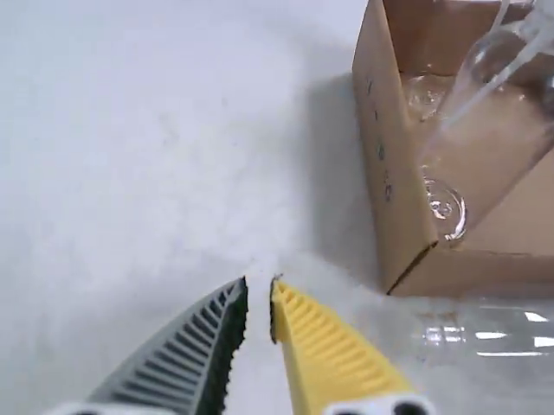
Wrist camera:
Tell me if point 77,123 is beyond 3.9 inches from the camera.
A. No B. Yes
B.
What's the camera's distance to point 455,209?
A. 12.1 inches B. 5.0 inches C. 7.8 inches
C.
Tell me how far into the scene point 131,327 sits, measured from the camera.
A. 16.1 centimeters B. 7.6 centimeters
A.
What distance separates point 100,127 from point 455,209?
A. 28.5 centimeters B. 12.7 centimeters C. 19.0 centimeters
C.
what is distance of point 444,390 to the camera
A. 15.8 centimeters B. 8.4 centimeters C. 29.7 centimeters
A.
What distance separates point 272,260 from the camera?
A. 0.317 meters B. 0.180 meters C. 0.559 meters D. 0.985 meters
B.
